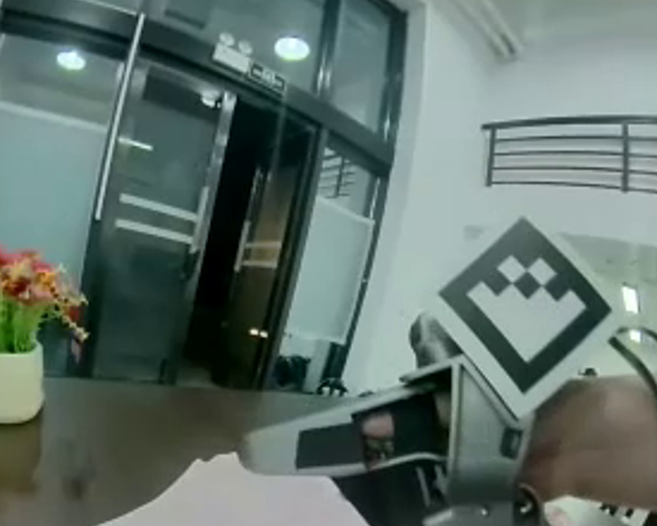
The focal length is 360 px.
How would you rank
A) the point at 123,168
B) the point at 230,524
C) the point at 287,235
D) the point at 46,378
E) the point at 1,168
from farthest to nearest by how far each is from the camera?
the point at 287,235 > the point at 123,168 > the point at 1,168 > the point at 46,378 > the point at 230,524

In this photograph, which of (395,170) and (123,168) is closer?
(123,168)

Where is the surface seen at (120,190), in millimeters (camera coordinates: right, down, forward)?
(-1323, -564, 2207)

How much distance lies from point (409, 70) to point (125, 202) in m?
3.284

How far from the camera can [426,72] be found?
394.5 cm

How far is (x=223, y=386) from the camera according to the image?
125.35 inches

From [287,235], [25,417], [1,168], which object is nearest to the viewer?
[25,417]

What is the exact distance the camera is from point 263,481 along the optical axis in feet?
0.988

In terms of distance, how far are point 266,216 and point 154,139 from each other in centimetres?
128.0

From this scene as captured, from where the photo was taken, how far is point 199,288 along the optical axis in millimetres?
2913

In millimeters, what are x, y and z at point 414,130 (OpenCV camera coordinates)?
(875, -1296, 3854)

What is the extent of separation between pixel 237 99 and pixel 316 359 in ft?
8.119

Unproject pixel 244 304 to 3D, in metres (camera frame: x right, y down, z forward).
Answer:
(-0.743, 0.368, 3.293)

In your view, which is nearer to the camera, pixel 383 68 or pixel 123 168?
pixel 123 168

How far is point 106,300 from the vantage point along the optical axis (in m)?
2.127

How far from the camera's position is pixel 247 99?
9.312 ft

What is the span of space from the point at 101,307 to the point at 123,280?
241 millimetres

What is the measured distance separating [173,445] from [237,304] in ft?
10.194

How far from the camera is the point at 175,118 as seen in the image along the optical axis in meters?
2.471

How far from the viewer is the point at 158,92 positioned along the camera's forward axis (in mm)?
2383

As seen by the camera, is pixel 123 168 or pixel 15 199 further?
pixel 123 168

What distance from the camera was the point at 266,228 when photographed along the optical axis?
3356mm

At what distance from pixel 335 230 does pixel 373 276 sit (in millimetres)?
582
